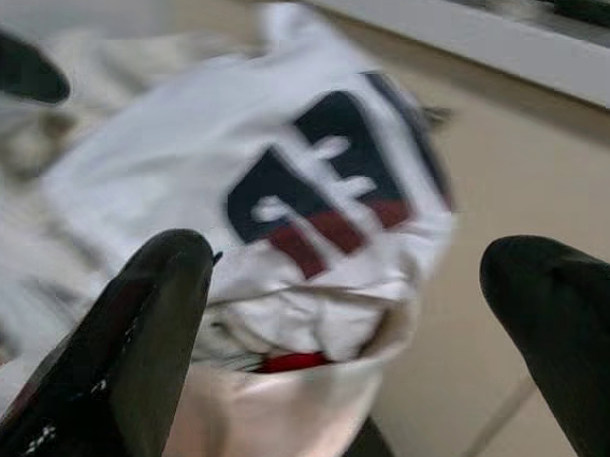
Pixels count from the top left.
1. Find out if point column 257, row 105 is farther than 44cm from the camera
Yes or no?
no
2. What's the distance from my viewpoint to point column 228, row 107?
approx. 25.1cm
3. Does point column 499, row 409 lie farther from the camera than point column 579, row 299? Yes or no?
yes
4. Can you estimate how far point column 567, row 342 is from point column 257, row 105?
approx. 21.2cm
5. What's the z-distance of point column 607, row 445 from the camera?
approx. 6.8cm
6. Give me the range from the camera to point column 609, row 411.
approx. 6.6cm
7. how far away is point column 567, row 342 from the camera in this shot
approx. 7.3cm
